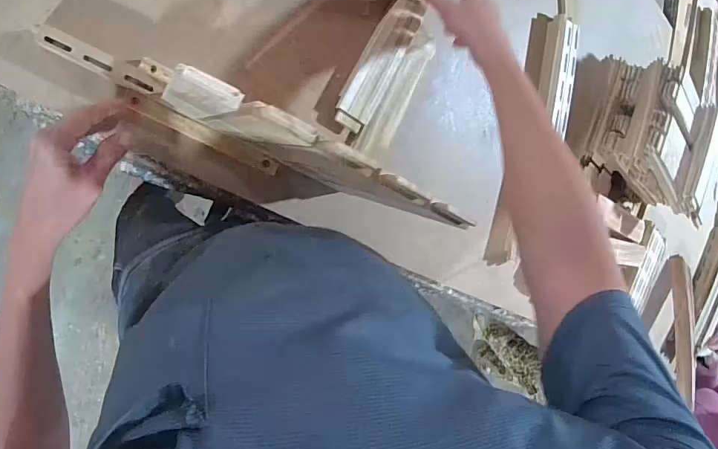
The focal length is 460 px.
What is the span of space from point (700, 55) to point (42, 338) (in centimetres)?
151.4

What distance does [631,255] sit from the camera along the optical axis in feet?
2.729

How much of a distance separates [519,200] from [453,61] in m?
0.300

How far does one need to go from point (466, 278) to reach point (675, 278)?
748 mm

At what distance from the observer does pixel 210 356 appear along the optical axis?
245mm

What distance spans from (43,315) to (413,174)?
51.0 cm

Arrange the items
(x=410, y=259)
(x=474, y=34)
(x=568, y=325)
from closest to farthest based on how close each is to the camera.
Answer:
(x=568, y=325) → (x=474, y=34) → (x=410, y=259)

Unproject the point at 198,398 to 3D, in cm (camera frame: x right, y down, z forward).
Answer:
(-8.5, 9.5, 22.4)

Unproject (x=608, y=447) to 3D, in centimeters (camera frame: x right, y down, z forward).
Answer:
(14.5, 13.0, 21.2)

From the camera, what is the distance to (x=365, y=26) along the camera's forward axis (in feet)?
1.852

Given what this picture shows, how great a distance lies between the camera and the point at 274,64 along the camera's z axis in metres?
0.528

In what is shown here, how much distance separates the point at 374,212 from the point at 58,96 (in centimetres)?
44.0

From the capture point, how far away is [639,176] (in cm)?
75.5

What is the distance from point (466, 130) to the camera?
65.5cm

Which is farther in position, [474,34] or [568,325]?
[474,34]

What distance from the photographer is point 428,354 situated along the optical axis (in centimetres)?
29.5

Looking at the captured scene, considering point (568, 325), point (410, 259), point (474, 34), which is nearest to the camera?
point (568, 325)

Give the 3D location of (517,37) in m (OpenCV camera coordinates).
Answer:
(0.273, -0.311, 0.697)

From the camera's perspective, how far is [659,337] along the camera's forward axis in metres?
1.128

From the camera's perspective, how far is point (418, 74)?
1.967 ft

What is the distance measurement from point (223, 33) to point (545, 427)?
506 mm
